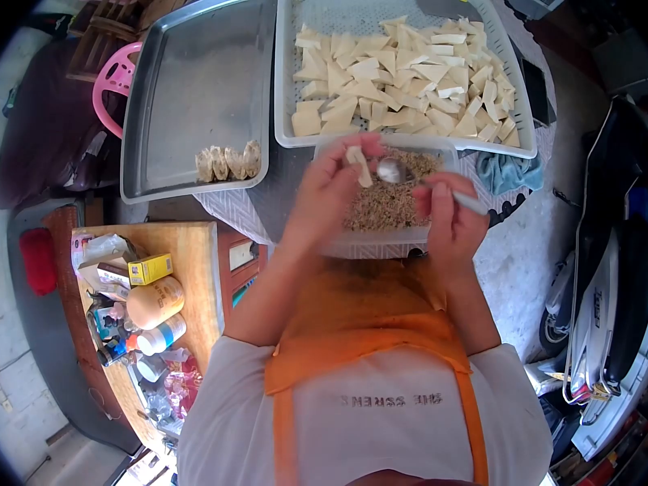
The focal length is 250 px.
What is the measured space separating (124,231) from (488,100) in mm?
958

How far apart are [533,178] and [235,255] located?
33.26 inches

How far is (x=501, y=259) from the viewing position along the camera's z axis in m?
1.015

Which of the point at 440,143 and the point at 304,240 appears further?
the point at 440,143

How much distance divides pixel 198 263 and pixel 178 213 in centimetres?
81.1

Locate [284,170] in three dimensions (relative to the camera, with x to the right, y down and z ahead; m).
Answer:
(-0.066, -0.122, 0.399)

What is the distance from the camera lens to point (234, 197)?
409mm

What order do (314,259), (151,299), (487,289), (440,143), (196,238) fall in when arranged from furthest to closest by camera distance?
(487,289)
(196,238)
(151,299)
(440,143)
(314,259)

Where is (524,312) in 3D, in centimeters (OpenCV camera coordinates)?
(113.5, 37.4, 102.2)

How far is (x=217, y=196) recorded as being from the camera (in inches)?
16.14

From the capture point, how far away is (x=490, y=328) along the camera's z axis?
29.5cm

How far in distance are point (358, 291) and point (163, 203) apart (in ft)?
4.086

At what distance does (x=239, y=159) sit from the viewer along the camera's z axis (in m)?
0.368

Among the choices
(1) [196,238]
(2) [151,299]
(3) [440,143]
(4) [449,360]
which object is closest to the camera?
(4) [449,360]

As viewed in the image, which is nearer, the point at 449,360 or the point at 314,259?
the point at 449,360

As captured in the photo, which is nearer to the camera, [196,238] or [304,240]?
[304,240]

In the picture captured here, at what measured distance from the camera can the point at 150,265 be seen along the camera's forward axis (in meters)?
0.484

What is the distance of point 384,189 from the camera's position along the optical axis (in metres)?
0.364

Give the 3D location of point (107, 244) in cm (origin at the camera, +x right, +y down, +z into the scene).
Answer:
(-54.9, -0.6, 45.1)

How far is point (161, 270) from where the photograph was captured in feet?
1.723

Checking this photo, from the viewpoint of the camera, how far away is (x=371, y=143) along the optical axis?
25.8 centimetres

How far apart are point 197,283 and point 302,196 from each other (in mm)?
492

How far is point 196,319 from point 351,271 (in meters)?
0.474
